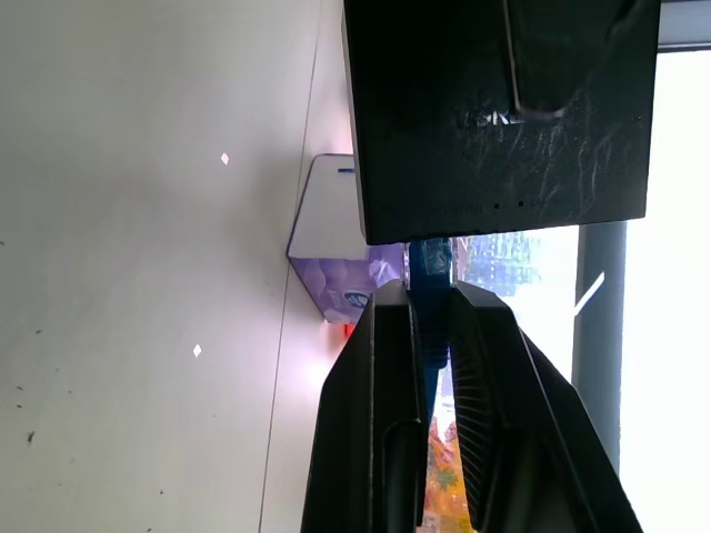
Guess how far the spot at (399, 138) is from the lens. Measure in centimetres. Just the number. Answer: 6.8
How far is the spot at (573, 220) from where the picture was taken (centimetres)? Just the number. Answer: 7.4
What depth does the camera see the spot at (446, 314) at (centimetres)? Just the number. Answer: 8.8
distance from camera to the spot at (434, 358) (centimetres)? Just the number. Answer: 9.1
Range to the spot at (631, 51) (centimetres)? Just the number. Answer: 6.8
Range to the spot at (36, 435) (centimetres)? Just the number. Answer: 13.8
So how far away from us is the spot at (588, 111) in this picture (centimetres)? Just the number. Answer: 6.9
